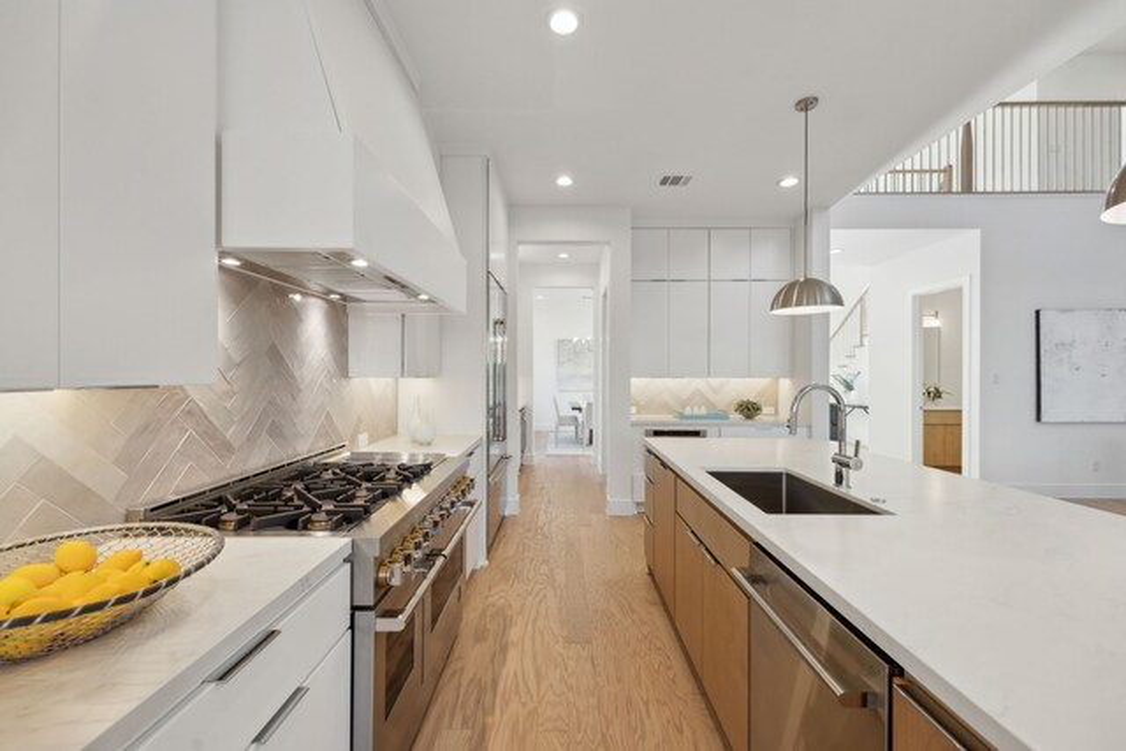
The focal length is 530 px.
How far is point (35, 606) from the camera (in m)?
0.767
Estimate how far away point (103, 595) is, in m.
0.823
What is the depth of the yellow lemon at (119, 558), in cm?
92.4
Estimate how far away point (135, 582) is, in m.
0.858
